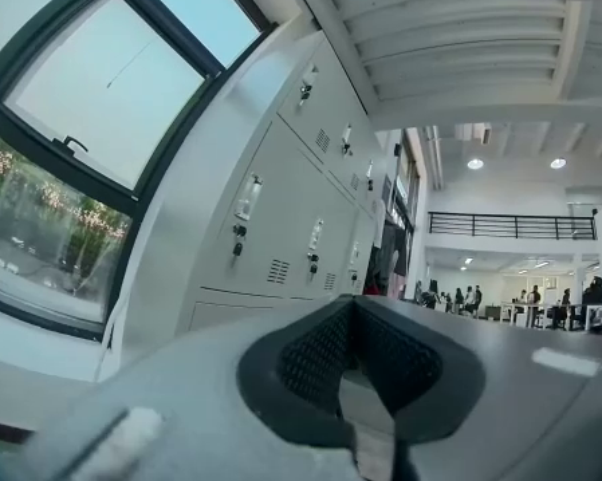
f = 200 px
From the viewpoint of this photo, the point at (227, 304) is 459mm away.
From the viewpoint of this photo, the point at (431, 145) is 4619mm away.
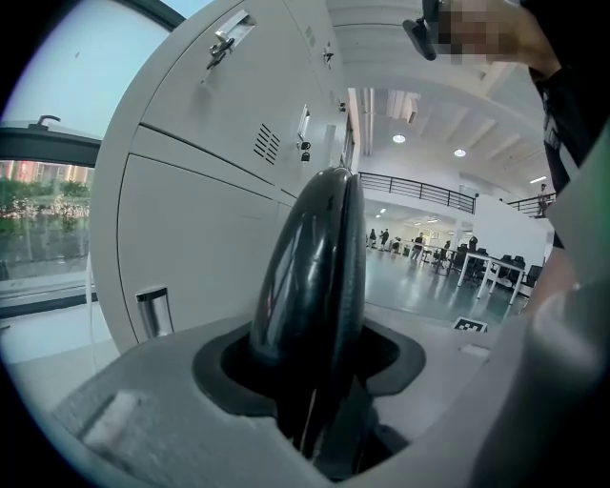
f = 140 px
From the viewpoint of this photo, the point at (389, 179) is 6132mm away.
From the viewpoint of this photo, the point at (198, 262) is 171mm away.
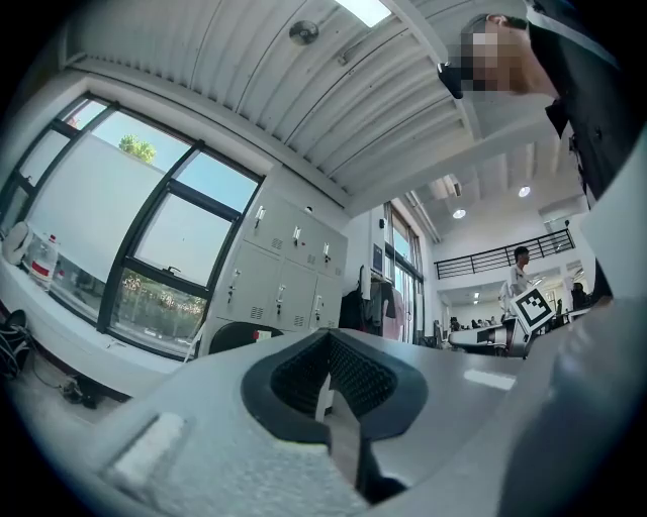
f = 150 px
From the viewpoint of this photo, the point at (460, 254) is 5330mm away.
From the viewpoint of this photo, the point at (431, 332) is 4351mm away.
